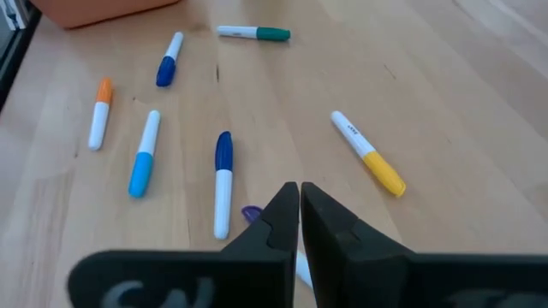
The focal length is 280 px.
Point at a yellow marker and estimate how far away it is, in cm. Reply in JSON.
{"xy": [383, 171], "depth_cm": 20.2}
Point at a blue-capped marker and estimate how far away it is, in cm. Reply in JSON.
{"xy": [223, 151], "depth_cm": 22.4}
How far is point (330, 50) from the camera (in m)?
0.300
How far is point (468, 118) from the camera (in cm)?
23.5
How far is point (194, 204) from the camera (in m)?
0.211
